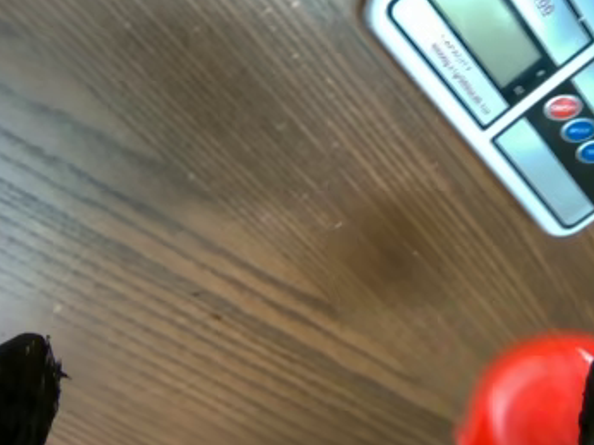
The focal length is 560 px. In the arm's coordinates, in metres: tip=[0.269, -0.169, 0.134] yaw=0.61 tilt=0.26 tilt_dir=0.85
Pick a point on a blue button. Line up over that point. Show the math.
Blue button: pixel (593, 153)
Spot straight below the gripper: (239, 120)
Error right in the picture ~ 0.151 m
Error up in the picture ~ -0.018 m
Picture right, in the arm's axes = (cos(yaw), sin(yaw)) = (cos(0.61), sin(0.61)) = (0.820, 0.573)
Picture up, in the arm's axes = (-sin(yaw), cos(yaw)) = (-0.573, 0.820)
Move = error right * picture right + error up * picture up = 0.151 * (0.820, 0.573) + (-0.018) * (-0.573, 0.820) = (0.134, 0.072) m
Target = tip + move = (0.269, -0.169) + (0.134, 0.072) = (0.403, -0.097) m
Distance to move = sqrt(0.134**2 + 0.072**2) = 0.152 m
Lined up to begin with (within 0.02 m)? 0.152 >= 0.02, so no
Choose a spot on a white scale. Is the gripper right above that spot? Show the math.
White scale: pixel (524, 23)
Spot straight below the gripper: (239, 120)
Error right in the picture ~ 0.108 m
Error up in the picture ~ 0.039 m
Picture right, in the arm's axes = (cos(yaw), sin(yaw)) = (cos(0.61), sin(0.61)) = (0.820, 0.573)
Picture up, in the arm's axes = (-sin(yaw), cos(yaw)) = (-0.573, 0.820)
Move = error right * picture right + error up * picture up = 0.108 * (0.820, 0.573) + 0.039 * (-0.573, 0.820) = (0.066, 0.094) m
Target = tip + move = (0.269, -0.169) + (0.066, 0.094) = (0.335, -0.075) m
Distance to move = sqrt(0.066**2 + 0.094**2) = 0.115 m
Lined up (within 0.02 m)? 0.115 >= 0.02, so no
